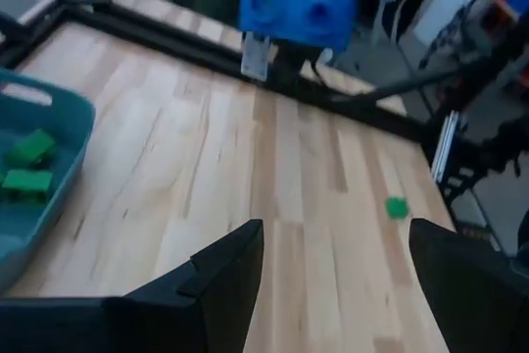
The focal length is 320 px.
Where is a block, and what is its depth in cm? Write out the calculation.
Pixel: (32, 150)
Edges: (21, 139), (38, 163)
Span in the image = sqrt((38 - 21)^2 + (163 - 139)^2) = 29 px
Real span: about 2.9 cm
Distance = focal length * real span / span in the image = 320 * 2.9 / 29 = 32.0 cm
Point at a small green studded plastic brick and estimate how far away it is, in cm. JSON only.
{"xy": [398, 211], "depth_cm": 54.8}
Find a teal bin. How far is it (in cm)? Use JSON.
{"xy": [61, 114], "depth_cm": 33.7}
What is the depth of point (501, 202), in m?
2.25
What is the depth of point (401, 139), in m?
0.74
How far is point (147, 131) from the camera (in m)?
0.44
